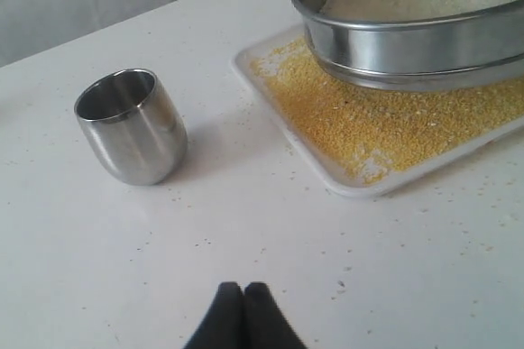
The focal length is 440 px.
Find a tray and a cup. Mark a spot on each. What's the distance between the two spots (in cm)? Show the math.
Tray: pixel (325, 166), depth: about 33.1 cm
Cup: pixel (128, 119), depth: about 31.8 cm
Gap across the image: about 14.7 cm
Depth gap = 33.1 - 31.8 = 1.3 cm
Total distance = sqrt(gap across the image^2 + depth gap^2) = sqrt(14.7^2 + 1.3^2) = 14.8 cm
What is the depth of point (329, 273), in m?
0.270
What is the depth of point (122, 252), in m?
0.328
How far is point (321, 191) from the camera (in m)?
0.318
